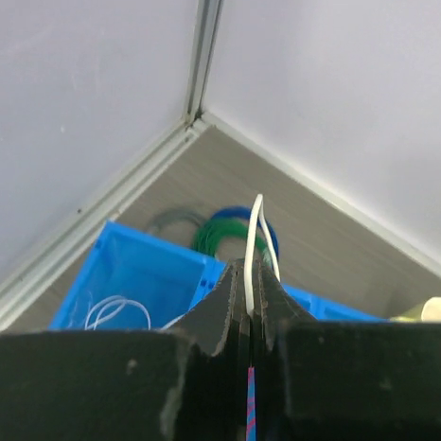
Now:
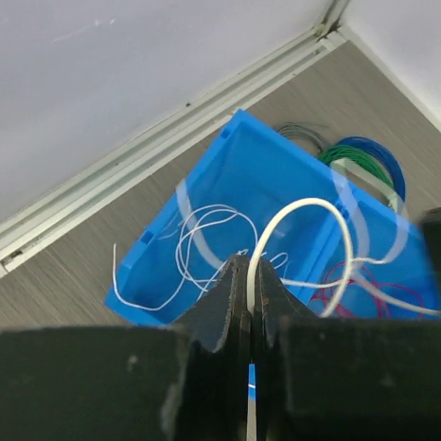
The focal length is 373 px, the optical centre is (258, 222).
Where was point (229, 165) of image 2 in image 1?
[118, 260]
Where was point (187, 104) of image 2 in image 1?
[78, 210]
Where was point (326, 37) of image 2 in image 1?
[192, 125]
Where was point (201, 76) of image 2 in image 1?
[83, 188]
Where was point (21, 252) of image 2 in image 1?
out of view
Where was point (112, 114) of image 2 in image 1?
[3, 243]
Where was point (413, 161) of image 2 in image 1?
[281, 215]
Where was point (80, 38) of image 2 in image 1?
out of view
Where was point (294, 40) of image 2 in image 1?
[166, 133]
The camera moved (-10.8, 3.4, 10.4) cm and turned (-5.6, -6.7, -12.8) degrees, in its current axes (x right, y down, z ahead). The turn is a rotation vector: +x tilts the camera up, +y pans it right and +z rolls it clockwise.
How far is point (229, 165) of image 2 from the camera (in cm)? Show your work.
Match in image 1: (118, 260)
Lens distortion: small
With the camera's turn undone = (118, 260) rotated by (5.6, 6.7, 12.8) degrees = (165, 197)
Disparity in x = 165 - 229 = -64 px
Pixels from centre = 165 - 258 = -93 px
Depth = (focal length * move right - pixels from centre * move ahead) / disparity = (373 * (-10.8) - (-93) * 10.4) / (-64) = (-4028.4 - (-967.2)) / (-64) = -3061.2 / (-64) = 47.8 cm
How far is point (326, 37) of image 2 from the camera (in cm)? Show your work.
Match in image 1: (192, 125)
Lens distortion: small
With the camera's turn undone = (192, 125) rotated by (5.6, 6.7, 12.8) degrees = (262, 79)
Disparity in x = 262 - 326 = -64 px
Pixels from centre = 262 - 258 = 4 px
Depth = (focal length * move right - pixels from centre * move ahead) / disparity = (373 * (-10.8) - 4 * 10.4) / (-64) = (-4028.4 - 41.6) / (-64) = -4070 / (-64) = 63.6 cm
